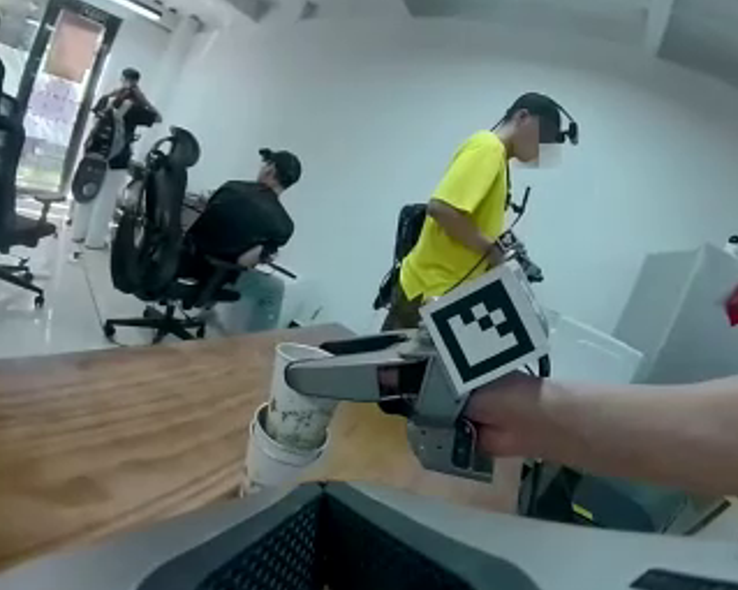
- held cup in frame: yep
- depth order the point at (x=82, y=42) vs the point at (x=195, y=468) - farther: the point at (x=82, y=42)
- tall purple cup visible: nope
